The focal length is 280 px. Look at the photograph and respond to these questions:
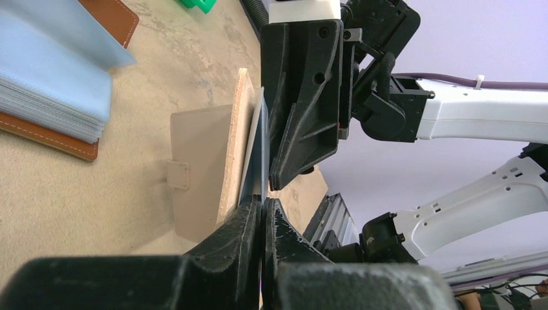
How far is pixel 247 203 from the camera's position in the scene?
4.95 inches

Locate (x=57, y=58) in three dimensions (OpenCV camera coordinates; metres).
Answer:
(-0.157, -0.070, 0.197)

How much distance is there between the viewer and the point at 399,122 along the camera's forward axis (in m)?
0.292

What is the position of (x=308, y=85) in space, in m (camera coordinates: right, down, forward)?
(0.021, -0.048, 0.191)

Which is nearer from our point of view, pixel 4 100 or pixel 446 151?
pixel 4 100

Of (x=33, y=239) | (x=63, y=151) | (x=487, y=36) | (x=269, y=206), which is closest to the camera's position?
(x=269, y=206)

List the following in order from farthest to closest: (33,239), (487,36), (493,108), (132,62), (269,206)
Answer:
(487,36) > (493,108) > (132,62) > (33,239) > (269,206)

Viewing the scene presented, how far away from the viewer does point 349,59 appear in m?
0.215

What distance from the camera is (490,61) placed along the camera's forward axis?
0.603 meters

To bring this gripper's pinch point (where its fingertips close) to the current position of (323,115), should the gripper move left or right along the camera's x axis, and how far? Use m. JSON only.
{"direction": "right", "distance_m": 0.041}

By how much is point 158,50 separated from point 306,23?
21.5 cm

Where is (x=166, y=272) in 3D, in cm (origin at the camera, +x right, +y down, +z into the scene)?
(-1.3, 1.3, 3.2)

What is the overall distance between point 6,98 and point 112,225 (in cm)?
10.3

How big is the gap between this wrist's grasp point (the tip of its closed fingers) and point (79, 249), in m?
0.132

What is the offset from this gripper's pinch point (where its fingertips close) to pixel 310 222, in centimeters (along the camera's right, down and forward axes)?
(7.1, 10.3, 38.7)

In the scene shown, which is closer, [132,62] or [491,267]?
[132,62]

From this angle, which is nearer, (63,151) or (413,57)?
(63,151)

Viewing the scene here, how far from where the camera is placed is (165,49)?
351mm

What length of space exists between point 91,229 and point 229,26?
505 millimetres

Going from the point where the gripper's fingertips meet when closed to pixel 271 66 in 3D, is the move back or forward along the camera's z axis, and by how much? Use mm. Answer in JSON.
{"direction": "forward", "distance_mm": 60}

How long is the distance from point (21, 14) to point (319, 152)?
0.225 meters

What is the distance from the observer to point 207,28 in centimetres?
48.4

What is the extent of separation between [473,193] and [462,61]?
1.269 ft

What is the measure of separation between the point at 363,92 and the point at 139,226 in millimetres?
245

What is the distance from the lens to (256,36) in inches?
28.30

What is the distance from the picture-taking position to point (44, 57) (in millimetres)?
189

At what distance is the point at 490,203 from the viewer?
36.2 cm
